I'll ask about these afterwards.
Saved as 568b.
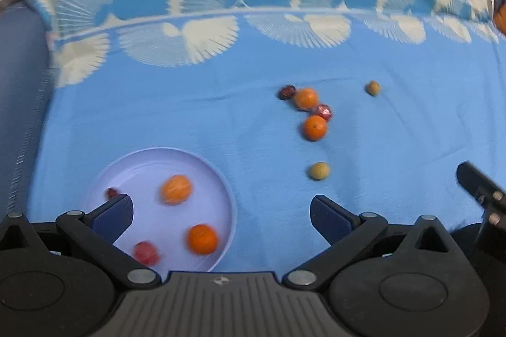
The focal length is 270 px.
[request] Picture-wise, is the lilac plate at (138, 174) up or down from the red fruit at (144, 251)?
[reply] Up
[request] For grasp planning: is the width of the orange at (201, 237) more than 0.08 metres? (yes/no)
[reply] No
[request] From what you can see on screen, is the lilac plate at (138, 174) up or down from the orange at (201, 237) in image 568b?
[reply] Up
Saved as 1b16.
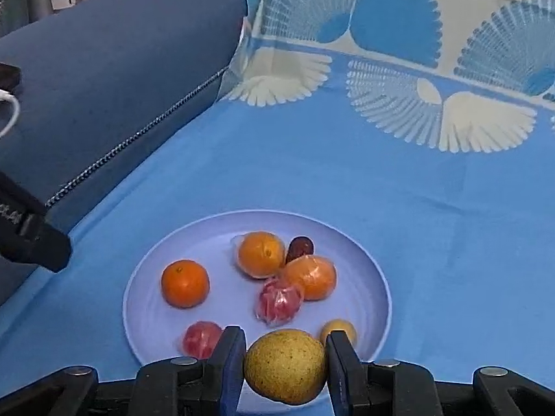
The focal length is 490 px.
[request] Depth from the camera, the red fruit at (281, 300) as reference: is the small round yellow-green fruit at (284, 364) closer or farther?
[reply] Closer
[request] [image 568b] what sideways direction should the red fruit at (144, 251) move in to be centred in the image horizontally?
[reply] Right
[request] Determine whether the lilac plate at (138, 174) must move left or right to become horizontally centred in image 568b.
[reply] Right
